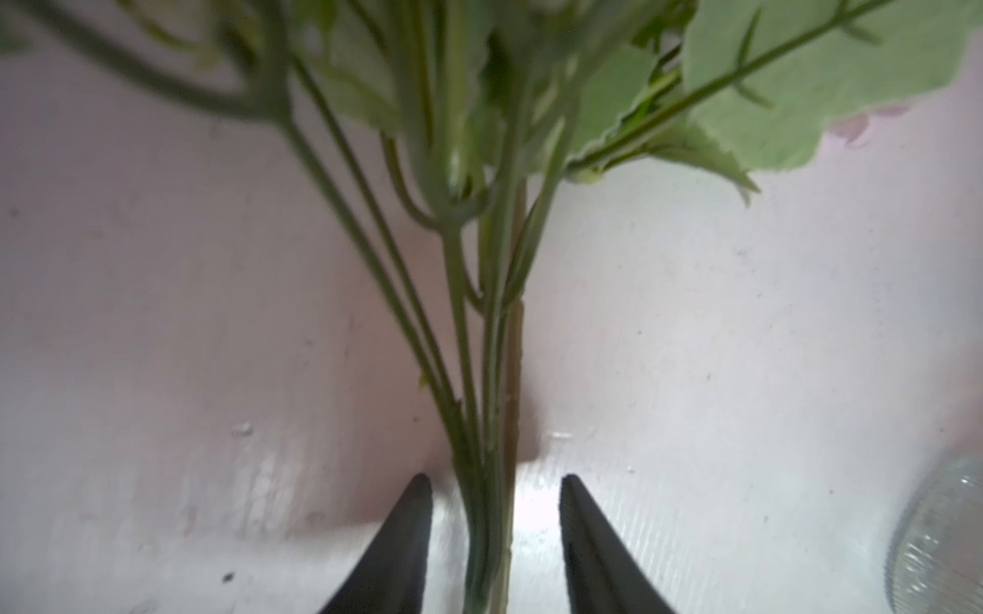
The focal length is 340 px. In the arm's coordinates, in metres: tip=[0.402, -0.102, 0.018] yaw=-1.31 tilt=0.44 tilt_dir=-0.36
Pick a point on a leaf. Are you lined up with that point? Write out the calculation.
Leaf: pixel (875, 52)
Going straight down, the gripper lands at: (490, 496)
Error right in the picture ≈ 0.059 m
Error up in the picture ≈ 0.095 m
Picture right, in the arm's axes = (cos(yaw), sin(yaw)) = (cos(-1.31), sin(-1.31)) = (0.258, -0.966)
Picture up, in the arm's axes = (-sin(yaw), cos(yaw)) = (0.966, 0.258)
Move = error right · picture right + error up · picture up = 0.059 · (0.258, -0.966) + 0.095 · (0.966, 0.258) = (0.107, -0.032) m
Goal = tip + move = (0.402, -0.102) + (0.107, -0.032) = (0.509, -0.134) m
Distance to move = √(0.107² + (-0.032)²) = 0.112 m
Lined up (within 0.02 m)? 0.112 ≥ 0.02, so no
